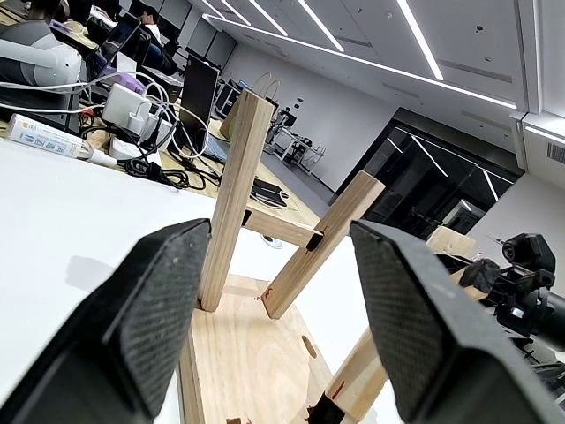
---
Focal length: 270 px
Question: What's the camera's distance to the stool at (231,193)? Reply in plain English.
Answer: The camera sees the stool at (231,193) at a depth of 22.5 cm.

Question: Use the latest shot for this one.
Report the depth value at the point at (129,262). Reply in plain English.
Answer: The depth at the point at (129,262) is 6.4 cm.

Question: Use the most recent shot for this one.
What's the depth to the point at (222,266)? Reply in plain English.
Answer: The camera is separated from the point at (222,266) by 25.7 cm.

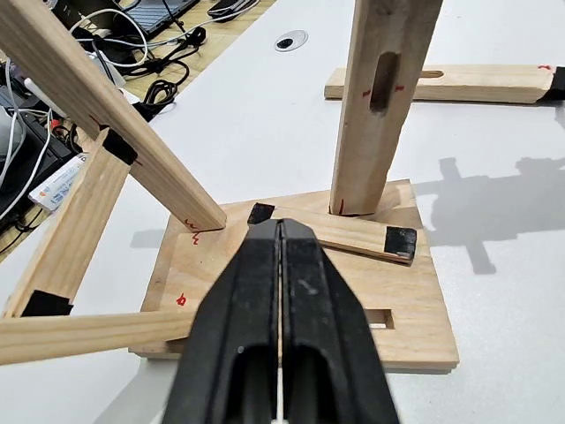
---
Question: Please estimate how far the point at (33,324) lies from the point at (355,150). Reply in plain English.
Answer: The distance separating the point at (33,324) and the point at (355,150) is roughly 18.1 cm.

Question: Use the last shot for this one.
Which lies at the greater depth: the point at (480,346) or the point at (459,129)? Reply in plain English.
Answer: Of the point at (480,346) and the point at (459,129), the more distant from the viewpoint is the point at (459,129).

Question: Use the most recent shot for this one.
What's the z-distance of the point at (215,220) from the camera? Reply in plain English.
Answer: From where the picture was taken, the point at (215,220) is about 24.2 cm away.

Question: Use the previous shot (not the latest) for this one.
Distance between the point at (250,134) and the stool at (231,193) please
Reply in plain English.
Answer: A straight line from the point at (250,134) to the stool at (231,193) would be 5.1 cm long.

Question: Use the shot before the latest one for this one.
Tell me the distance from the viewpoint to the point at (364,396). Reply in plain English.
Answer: The camera's distance to the point at (364,396) comes out to 22.3 cm.

